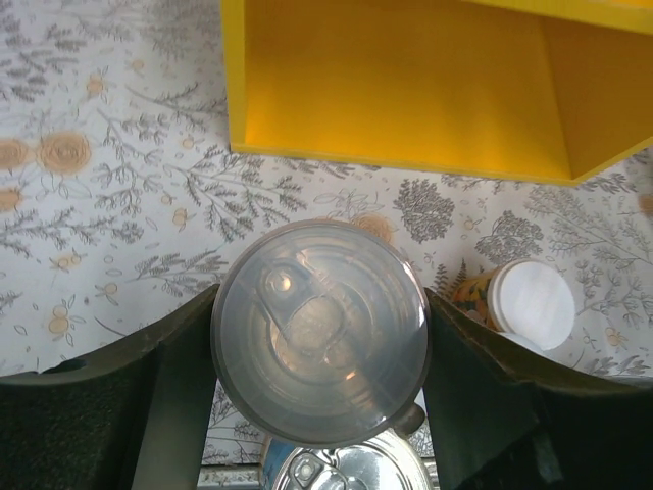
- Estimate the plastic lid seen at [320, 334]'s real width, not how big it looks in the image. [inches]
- 2.4 inches.
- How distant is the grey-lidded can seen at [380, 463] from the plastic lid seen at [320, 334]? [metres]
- 0.127 metres.
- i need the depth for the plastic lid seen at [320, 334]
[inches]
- 4.3 inches.
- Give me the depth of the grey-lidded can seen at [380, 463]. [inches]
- 7.9 inches.
